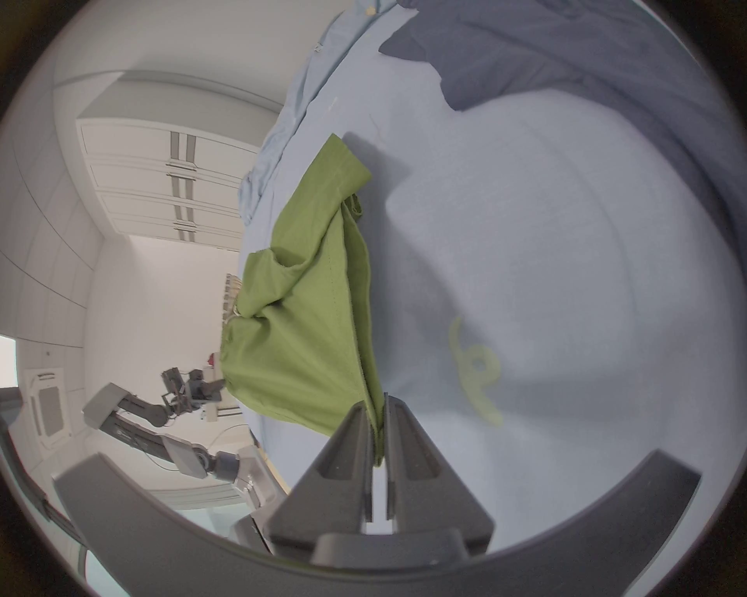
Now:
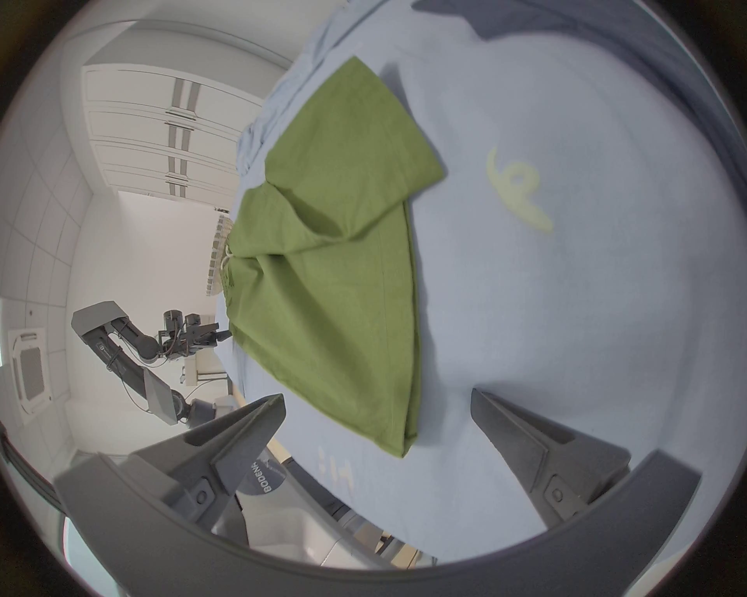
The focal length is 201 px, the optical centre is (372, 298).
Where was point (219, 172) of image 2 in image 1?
[224, 217]
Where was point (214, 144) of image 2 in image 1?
[217, 191]
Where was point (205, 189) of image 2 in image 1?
[213, 233]
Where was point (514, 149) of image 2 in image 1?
[480, 324]
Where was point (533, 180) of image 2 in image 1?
[494, 369]
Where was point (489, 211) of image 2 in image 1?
[448, 391]
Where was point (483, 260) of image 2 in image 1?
[439, 433]
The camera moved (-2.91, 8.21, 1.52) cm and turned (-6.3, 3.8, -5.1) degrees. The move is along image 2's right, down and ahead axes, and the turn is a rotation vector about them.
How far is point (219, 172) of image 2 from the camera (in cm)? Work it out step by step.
In image 1: (224, 217)
Lens distortion: too large to triangulate
Estimated depth ~ 134.7 cm
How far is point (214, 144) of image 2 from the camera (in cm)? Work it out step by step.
In image 1: (217, 191)
Lens distortion: too large to triangulate
Estimated depth ~ 103.7 cm
